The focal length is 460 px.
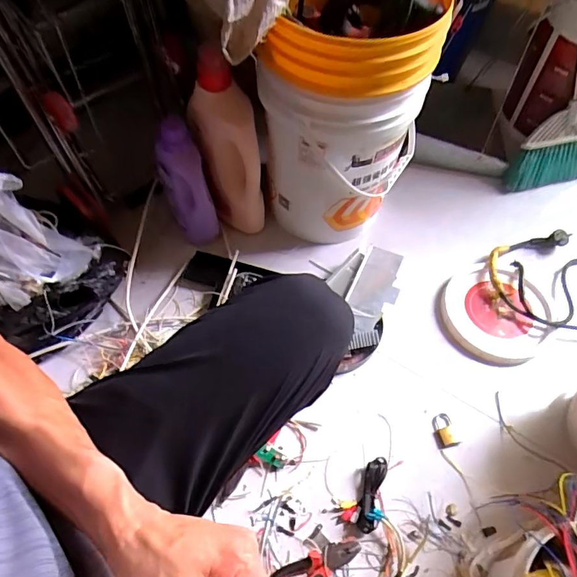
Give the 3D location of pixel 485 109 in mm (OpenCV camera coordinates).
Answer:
(498, -450, 1217)

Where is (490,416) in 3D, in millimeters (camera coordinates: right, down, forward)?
(374, 240, 849)

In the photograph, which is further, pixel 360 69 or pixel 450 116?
pixel 450 116

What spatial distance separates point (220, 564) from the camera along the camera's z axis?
270 millimetres

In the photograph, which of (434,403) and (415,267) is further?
(415,267)

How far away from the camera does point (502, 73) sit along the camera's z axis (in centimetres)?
123.6

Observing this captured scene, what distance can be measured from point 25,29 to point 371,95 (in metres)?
0.543

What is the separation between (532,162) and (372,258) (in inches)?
19.20

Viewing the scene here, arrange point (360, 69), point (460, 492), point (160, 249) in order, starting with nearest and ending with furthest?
point (360, 69), point (460, 492), point (160, 249)

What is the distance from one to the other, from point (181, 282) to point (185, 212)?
15.0cm

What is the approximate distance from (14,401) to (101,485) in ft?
0.326

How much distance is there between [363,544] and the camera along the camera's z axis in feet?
2.351

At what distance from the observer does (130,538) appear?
0.928 ft

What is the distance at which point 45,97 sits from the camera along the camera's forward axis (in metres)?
0.789

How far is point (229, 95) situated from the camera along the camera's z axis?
0.805 m

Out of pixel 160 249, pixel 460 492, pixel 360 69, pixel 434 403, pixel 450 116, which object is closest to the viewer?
pixel 360 69

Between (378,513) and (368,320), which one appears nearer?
(378,513)

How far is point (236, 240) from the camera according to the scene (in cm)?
111.3

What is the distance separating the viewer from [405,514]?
2.452 ft

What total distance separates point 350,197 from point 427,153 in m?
0.341

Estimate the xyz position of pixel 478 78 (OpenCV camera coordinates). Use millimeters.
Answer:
(490, -542, 1249)

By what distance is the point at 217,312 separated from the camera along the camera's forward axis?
47.5 cm

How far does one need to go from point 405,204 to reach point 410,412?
518 millimetres
